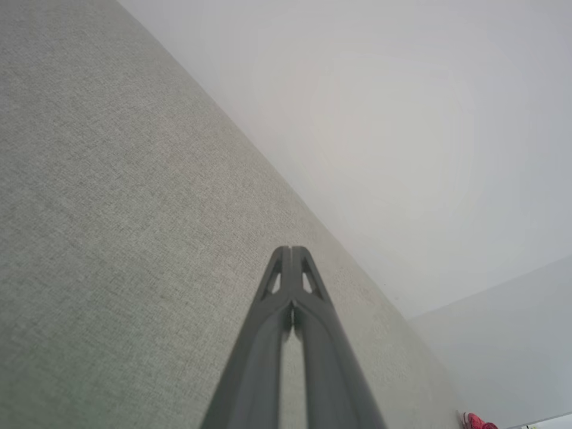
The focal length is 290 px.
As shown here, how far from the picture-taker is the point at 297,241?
36.4 centimetres

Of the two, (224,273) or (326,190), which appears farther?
(326,190)

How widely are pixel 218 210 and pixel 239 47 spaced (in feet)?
1.218

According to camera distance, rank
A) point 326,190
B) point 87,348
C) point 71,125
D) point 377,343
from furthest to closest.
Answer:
point 326,190 > point 377,343 > point 71,125 > point 87,348

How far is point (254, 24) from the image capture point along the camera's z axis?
0.480 m

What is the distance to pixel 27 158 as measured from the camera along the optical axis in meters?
0.172

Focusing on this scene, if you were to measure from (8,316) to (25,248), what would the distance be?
0.034 meters

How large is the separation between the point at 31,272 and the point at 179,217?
0.340ft

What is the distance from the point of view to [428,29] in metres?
0.435

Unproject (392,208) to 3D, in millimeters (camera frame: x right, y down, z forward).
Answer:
(239, -12, 655)

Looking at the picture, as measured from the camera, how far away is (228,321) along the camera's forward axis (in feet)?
0.734

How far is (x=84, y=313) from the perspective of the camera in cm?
15.7

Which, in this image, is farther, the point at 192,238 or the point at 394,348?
the point at 394,348

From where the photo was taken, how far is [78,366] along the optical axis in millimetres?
145

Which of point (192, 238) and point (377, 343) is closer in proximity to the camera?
point (192, 238)

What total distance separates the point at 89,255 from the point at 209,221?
103 mm

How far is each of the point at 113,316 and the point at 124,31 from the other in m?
0.345

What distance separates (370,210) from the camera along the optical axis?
66.7 centimetres

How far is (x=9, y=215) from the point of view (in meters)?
0.151

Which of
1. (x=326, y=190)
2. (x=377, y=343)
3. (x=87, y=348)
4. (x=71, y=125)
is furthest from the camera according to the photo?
(x=326, y=190)

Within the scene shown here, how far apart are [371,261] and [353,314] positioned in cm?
40.4

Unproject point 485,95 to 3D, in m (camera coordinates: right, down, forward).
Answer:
(0.340, -0.202, 0.478)

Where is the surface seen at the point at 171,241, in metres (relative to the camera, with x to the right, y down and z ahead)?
(-0.085, 0.020, 0.220)
